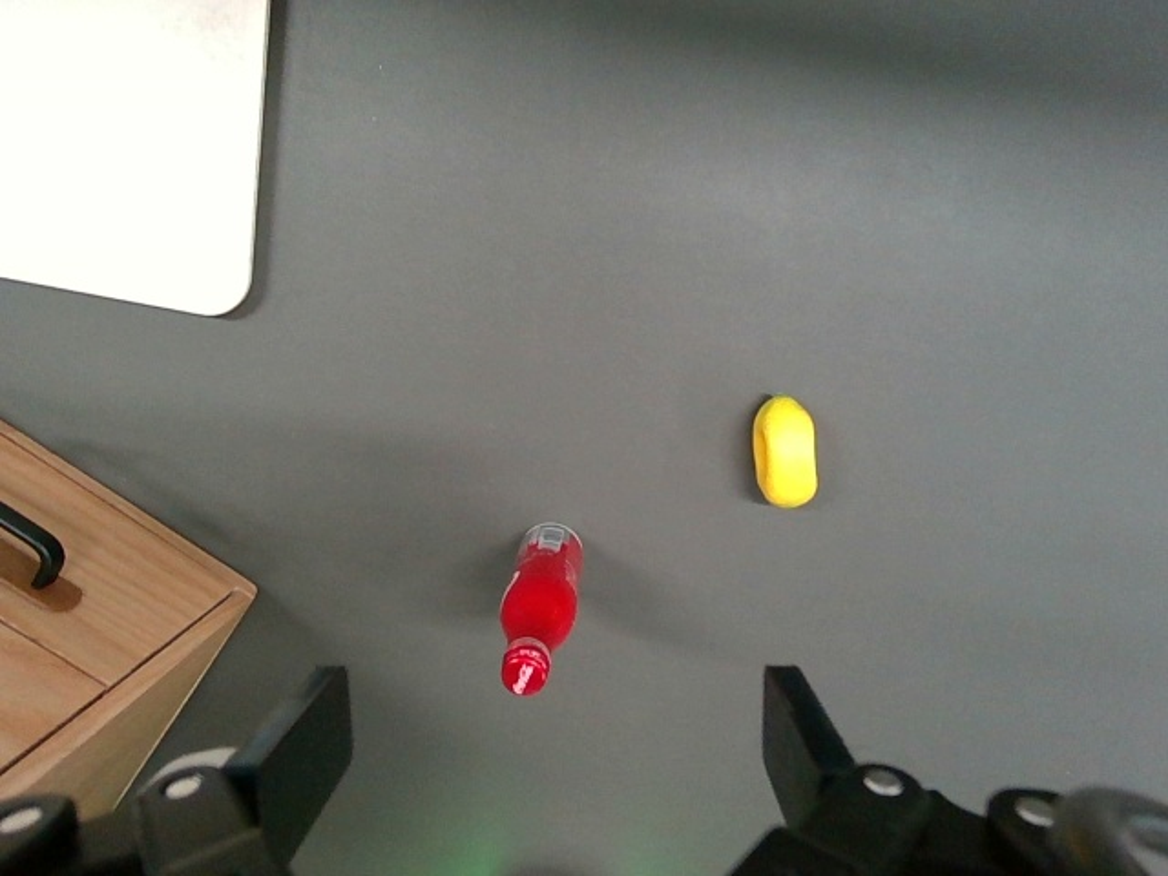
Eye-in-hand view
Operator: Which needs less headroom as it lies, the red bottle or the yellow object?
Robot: The yellow object.
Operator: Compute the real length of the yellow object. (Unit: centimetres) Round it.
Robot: 8 cm.
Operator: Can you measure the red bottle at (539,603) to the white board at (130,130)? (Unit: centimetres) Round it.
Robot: 46 cm.
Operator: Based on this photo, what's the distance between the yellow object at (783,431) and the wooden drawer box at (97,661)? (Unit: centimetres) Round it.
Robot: 48 cm.
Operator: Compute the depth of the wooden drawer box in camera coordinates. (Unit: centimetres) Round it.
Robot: 44 cm.
